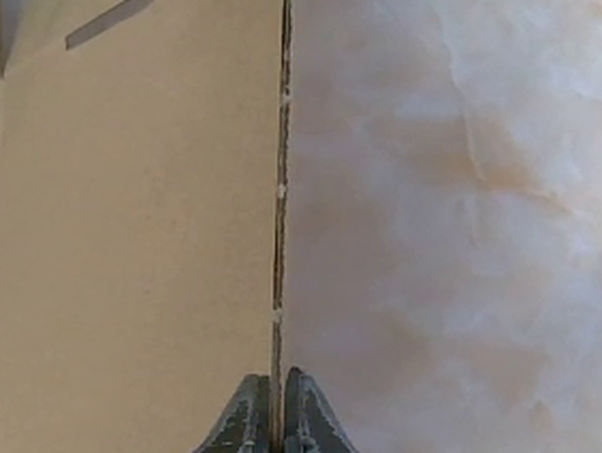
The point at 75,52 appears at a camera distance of 34.1 centimetres.
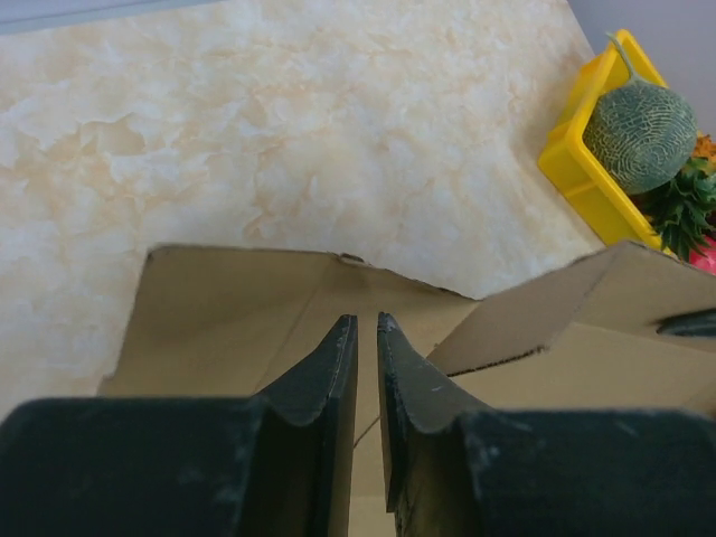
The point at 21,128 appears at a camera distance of 25.9 centimetres.
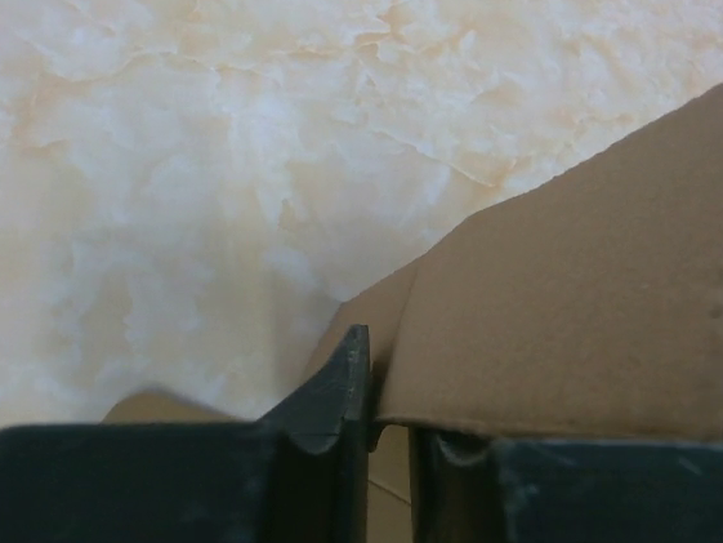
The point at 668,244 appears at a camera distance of 6.4 centimetres.
